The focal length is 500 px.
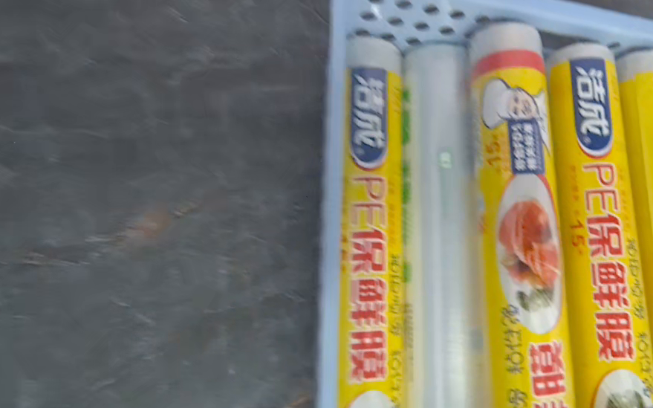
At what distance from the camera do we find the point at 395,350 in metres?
0.246

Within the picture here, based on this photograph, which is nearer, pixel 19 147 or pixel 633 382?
pixel 633 382

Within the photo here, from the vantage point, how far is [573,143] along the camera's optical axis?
240mm

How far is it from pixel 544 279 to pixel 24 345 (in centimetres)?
23.1

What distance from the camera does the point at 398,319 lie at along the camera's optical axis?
25.0 cm

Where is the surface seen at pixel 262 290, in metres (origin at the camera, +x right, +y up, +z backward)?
(-0.029, -0.041, -0.278)

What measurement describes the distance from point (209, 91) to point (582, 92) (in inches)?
8.04

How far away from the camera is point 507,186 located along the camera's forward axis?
0.227 meters

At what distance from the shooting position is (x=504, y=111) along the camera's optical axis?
23.5cm

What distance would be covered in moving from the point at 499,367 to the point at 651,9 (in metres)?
0.329

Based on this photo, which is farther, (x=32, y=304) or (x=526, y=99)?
(x=32, y=304)

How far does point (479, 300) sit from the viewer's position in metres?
0.252

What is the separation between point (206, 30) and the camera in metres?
0.297

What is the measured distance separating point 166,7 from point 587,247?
256 mm

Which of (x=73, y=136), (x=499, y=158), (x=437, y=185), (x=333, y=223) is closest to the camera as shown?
(x=333, y=223)

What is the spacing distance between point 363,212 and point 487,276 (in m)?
0.067

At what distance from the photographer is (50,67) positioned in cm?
28.2

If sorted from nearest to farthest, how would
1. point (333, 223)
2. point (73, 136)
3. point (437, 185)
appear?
point (333, 223) < point (437, 185) < point (73, 136)

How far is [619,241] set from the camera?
226 millimetres

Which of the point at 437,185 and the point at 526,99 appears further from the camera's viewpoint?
the point at 437,185

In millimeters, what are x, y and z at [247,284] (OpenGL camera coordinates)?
(-37, -37, -278)

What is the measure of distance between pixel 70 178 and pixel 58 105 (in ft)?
0.115

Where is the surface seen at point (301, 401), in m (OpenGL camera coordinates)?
(-0.009, -0.092, -0.272)
